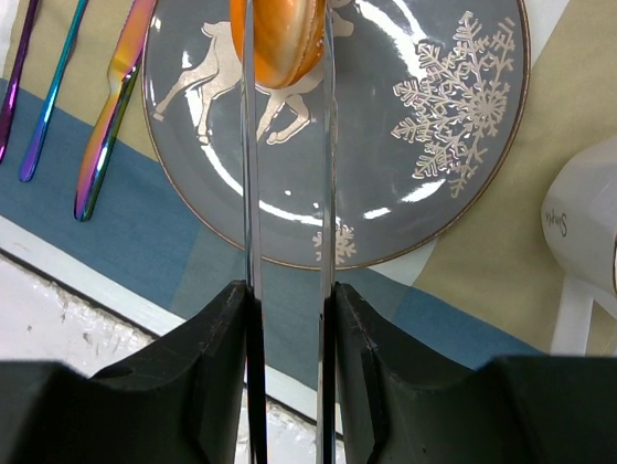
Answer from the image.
### How far off is the grey reindeer plate @ <426, 134> from whoever took this picture? A rough figure will do.
Roughly 0.24 metres.

### Point <107, 23>: more than 0.7 metres from the lens or not?
nope

### What's the depth to the white mug @ <603, 232>? A rough figure will do.
Around 0.15 metres.

